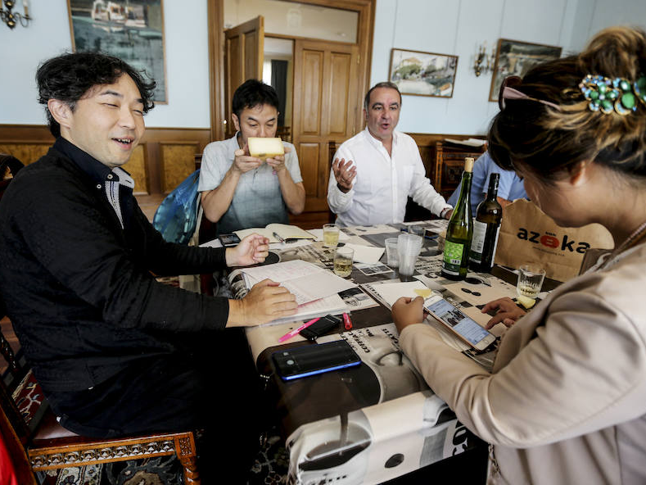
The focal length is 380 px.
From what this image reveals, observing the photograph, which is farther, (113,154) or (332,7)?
(332,7)

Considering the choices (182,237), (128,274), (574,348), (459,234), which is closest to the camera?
(574,348)

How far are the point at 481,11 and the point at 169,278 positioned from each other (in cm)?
532

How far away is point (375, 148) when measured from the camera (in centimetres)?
258

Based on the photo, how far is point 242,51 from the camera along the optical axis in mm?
3916

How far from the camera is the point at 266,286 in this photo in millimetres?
1025

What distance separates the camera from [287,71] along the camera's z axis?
326 inches

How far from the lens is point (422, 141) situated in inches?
218

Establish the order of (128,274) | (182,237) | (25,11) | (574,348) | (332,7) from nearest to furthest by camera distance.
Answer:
(574,348) → (128,274) → (182,237) → (25,11) → (332,7)

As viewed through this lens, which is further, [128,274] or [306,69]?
[306,69]

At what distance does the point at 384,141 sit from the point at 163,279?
6.71 ft

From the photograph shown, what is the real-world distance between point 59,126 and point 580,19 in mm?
6946

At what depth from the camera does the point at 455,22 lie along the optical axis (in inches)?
202

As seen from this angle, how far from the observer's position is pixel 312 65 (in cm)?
495

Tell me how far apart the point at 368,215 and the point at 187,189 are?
1.15 meters

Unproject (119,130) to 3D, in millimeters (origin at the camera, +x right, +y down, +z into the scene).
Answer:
(-594, -325, 1094)

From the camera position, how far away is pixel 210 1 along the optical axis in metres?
4.08

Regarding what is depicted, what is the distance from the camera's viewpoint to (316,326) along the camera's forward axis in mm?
922

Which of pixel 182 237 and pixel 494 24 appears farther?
pixel 494 24

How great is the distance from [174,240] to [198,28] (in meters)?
3.18

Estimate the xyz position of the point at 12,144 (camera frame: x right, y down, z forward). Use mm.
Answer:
(-3261, -1027, 3933)

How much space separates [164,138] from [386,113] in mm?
2993

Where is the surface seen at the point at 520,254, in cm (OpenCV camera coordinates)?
(71, 4, 137)
